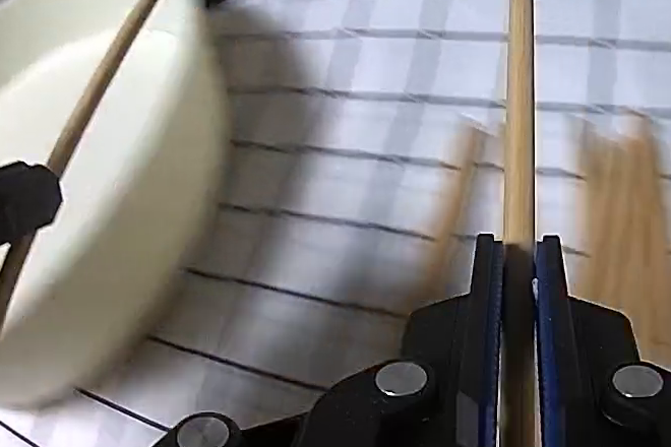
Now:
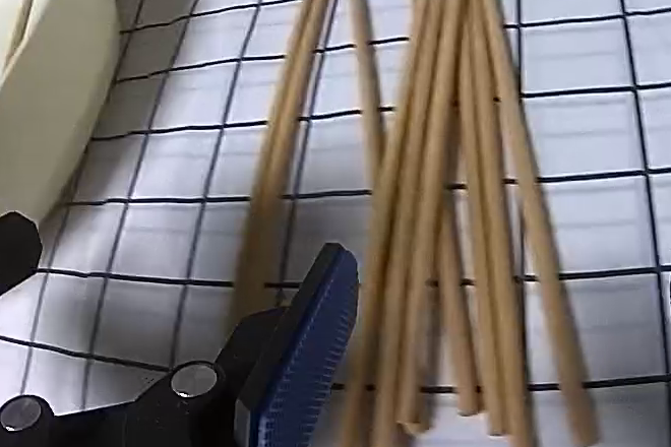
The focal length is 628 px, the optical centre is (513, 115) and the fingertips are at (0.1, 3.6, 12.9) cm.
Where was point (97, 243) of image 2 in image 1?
[177, 396]
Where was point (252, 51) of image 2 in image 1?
[379, 217]
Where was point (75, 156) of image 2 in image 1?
[165, 284]
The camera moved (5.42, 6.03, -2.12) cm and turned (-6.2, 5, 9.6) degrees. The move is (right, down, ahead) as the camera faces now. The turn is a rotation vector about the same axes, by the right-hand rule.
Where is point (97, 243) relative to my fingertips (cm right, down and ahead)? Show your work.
In image 1: (177, 396)
Lens distortion: too large to triangulate
Depth: about 24.7 cm
Right of the camera: about -19.9 cm
Down from the camera: about 6.1 cm
Offset = (right, down, depth) - fingertips = (-19.9, 6.1, 24.7) - (0.1, 3.6, 12.9) = (-20.0, 2.5, 11.8) cm
Between the fingers? no
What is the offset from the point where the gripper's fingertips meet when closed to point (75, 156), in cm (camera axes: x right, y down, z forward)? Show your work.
In image 1: (165, 284)
Lens distortion: too large to triangulate
Depth: about 26.2 cm
Right of the camera: about -22.3 cm
Down from the camera: about 2.1 cm
Offset = (right, down, depth) - fingertips = (-22.3, 2.1, 26.2) - (0.1, 3.6, 12.9) = (-22.4, -1.5, 13.3) cm
Between the fingers? no
